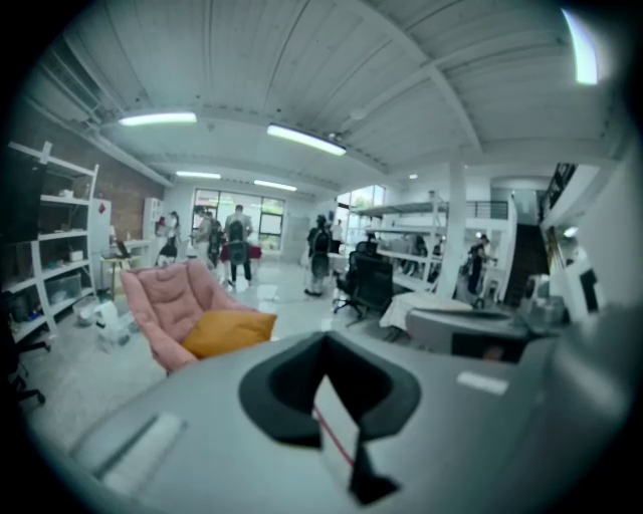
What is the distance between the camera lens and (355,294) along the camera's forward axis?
1758mm

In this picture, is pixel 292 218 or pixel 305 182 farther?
pixel 292 218

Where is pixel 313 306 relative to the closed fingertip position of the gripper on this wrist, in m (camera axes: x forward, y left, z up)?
(2.275, 0.159, -0.708)

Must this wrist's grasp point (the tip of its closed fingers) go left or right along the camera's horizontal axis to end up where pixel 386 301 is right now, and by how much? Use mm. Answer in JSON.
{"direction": "right", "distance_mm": 642}

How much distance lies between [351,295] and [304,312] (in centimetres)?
72.1

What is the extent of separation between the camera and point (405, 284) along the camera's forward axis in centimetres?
202.5

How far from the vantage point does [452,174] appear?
1689 millimetres

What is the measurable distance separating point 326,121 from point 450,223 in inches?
93.19

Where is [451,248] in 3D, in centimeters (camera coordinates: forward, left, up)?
(183.6, -188.0, 16.6)

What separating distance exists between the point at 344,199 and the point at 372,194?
1.186 meters

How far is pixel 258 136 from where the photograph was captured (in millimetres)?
2179

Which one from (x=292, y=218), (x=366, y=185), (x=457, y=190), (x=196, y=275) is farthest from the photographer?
(x=292, y=218)

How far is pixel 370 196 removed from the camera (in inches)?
220.92

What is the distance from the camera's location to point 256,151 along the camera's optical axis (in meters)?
2.699

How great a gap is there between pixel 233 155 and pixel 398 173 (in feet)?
12.082

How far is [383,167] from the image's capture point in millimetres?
2782

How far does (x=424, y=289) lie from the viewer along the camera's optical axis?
6.025 feet

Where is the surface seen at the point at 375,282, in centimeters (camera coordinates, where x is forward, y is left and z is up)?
(156.5, -55.5, -24.5)

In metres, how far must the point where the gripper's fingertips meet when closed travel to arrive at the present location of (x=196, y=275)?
1.225

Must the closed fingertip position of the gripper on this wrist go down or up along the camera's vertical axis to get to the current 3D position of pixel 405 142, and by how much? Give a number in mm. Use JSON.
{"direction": "up", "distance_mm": 1974}

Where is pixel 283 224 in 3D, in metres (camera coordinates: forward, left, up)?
(5.278, 1.420, 1.276)

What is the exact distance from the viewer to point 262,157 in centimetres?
299.1

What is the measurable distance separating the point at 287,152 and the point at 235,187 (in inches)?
108.84

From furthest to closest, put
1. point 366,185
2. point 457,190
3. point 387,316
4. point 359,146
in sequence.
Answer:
point 366,185 → point 359,146 → point 457,190 → point 387,316

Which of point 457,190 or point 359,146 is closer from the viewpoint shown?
point 457,190

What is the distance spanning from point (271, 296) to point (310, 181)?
3384 millimetres
